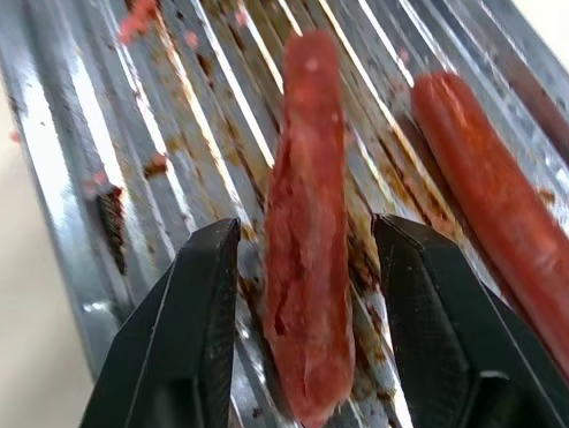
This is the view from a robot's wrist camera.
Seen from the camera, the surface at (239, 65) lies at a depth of 13.2 centimeters.
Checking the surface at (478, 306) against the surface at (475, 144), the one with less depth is the surface at (478, 306).
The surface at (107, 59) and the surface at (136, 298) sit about 6.8 centimeters from each other.
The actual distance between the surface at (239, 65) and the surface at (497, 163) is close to 7.6 centimeters.
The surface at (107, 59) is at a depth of 12.6 centimeters.
